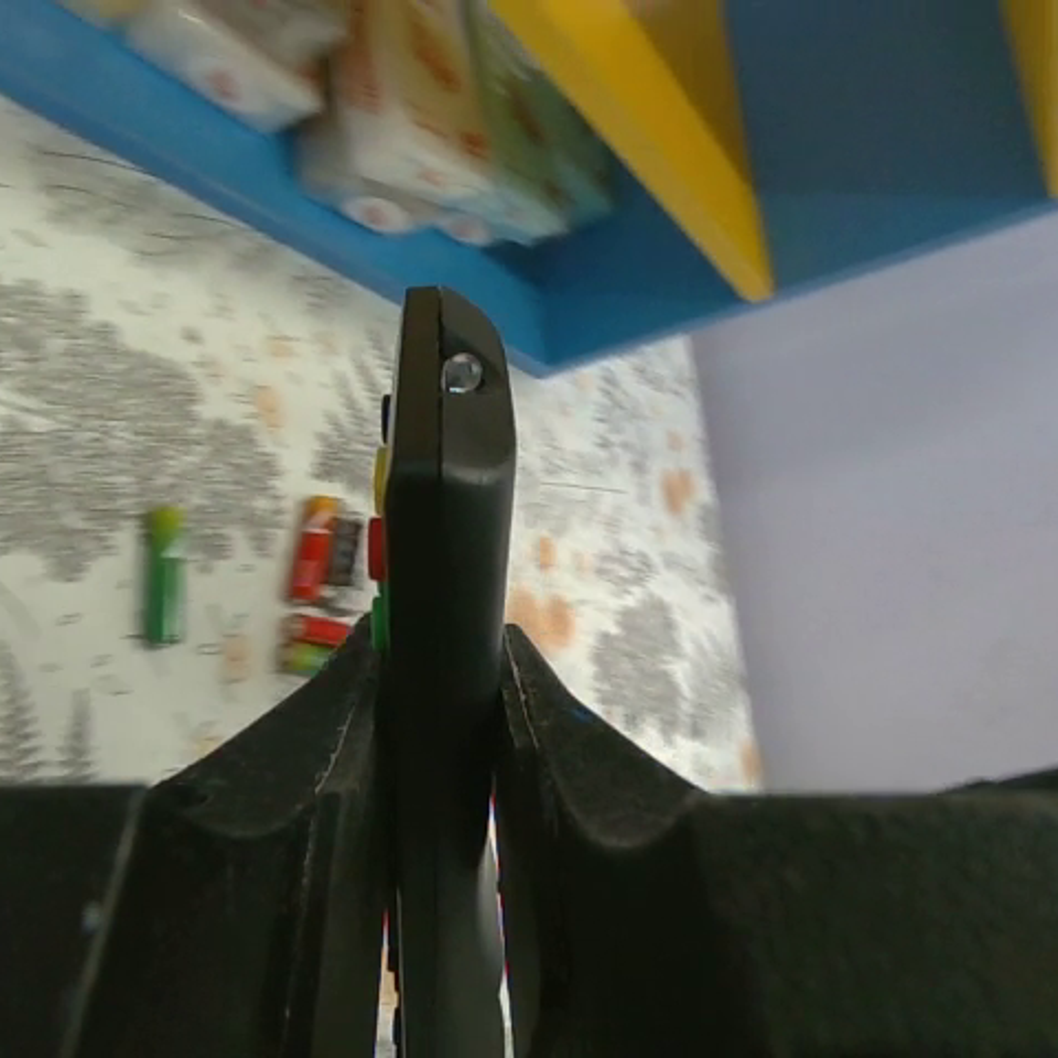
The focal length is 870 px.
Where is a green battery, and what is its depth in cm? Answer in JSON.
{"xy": [164, 607], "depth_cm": 26.1}
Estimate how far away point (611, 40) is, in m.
0.291
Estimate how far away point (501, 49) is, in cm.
39.9
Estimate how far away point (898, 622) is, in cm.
73.1
